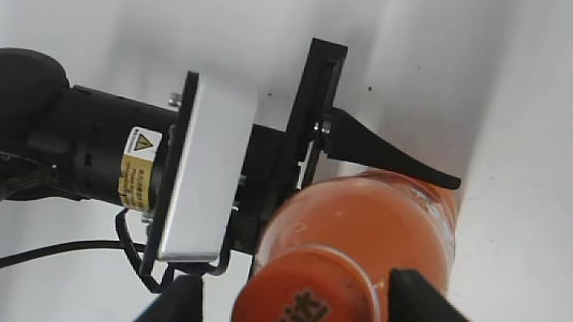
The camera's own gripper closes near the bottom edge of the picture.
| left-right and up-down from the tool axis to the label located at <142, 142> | left: 85 mm and down: 20 mm |
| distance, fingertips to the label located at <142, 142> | 213 mm |
